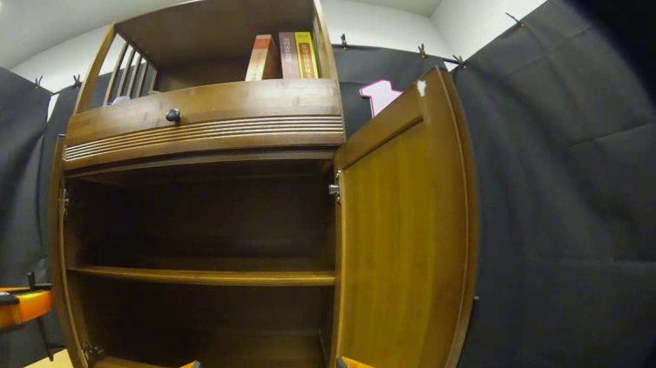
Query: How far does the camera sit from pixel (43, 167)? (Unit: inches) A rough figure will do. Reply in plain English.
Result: The depth of pixel (43, 167) is 32 inches.
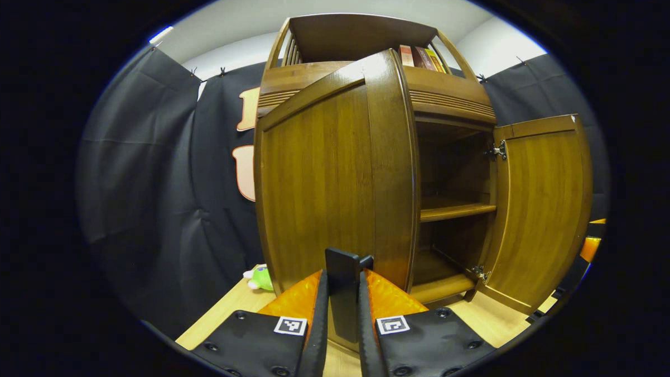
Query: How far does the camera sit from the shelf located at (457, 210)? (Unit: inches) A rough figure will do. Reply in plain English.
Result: The depth of the shelf located at (457, 210) is 14 inches.
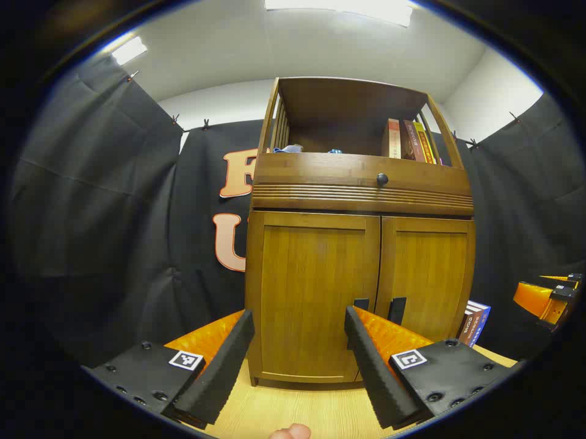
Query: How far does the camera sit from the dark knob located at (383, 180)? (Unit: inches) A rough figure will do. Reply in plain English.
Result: The depth of the dark knob located at (383, 180) is 16 inches.
